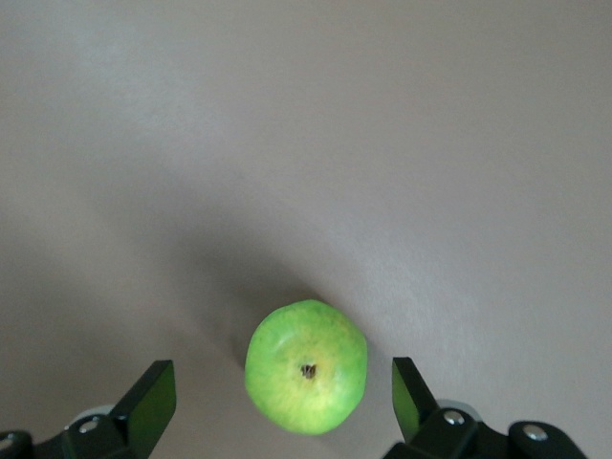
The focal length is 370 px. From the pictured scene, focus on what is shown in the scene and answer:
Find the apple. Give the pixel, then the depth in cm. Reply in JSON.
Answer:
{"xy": [306, 366], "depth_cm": 20.2}

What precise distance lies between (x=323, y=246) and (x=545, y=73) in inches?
8.49

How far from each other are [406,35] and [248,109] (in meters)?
0.140

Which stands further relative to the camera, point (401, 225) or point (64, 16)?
point (64, 16)

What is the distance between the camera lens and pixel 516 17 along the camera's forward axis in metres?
0.288

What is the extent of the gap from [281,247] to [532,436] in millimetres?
206

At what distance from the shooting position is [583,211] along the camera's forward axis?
0.266 m

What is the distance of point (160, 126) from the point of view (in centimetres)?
30.0

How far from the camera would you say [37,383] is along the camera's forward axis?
11.08 inches

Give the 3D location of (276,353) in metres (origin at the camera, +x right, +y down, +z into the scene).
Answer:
(-0.017, 0.068, 0.205)

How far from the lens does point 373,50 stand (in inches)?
11.57

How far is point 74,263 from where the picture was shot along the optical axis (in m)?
0.291

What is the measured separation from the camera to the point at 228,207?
11.31 inches

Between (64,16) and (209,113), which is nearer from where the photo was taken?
(209,113)

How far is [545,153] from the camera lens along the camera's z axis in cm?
27.3

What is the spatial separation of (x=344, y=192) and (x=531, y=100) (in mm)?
158

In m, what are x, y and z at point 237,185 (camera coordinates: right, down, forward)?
(-0.055, -0.036, 0.289)
